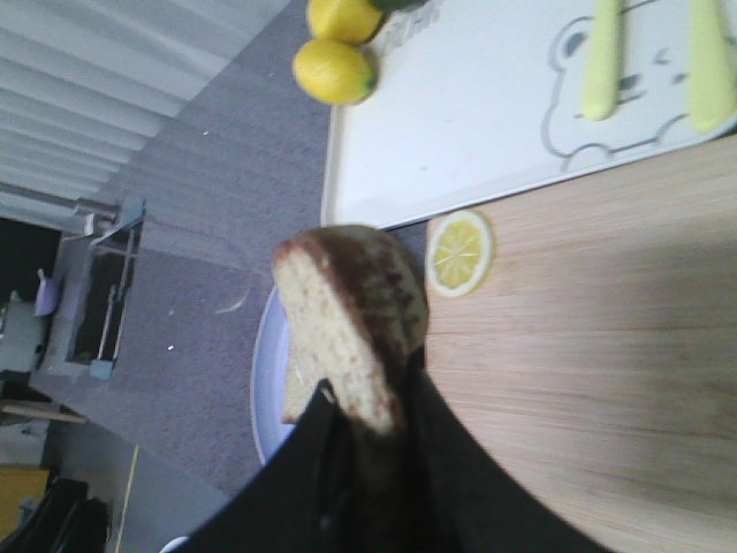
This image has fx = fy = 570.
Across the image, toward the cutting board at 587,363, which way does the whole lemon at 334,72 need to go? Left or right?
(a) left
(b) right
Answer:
(b)
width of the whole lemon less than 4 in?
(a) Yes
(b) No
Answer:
(a)
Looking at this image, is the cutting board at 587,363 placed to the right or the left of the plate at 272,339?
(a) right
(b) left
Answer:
(a)
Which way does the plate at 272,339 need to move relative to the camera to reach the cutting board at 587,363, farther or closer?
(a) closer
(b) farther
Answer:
(a)
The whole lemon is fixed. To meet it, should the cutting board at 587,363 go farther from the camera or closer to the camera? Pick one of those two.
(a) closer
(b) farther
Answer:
(b)
